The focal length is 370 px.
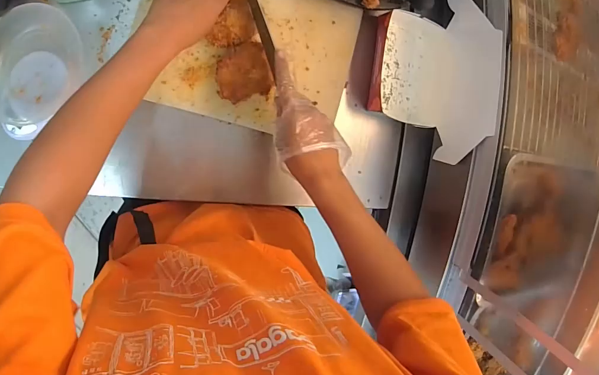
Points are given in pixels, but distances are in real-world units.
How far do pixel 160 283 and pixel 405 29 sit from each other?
0.573 metres

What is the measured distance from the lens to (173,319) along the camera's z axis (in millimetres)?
306

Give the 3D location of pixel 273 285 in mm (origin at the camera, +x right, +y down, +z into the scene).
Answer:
(-26, 106, 384)

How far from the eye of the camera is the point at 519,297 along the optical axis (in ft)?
1.788

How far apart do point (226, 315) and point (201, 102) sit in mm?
325

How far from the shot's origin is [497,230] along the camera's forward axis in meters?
0.512

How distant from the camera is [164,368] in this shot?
0.223 meters

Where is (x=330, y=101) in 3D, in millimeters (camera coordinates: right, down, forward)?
(53, -137, 578)

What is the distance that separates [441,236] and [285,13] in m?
0.448

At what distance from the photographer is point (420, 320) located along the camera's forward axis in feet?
1.208

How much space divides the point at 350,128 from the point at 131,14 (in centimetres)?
40.1

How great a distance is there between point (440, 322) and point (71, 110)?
44.4 cm

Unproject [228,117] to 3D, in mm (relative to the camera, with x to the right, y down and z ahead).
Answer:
(-105, -106, 538)

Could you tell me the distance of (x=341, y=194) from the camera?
0.447 m

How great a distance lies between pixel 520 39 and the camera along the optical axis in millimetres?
475

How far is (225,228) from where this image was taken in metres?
0.505

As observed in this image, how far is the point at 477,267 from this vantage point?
0.533 meters
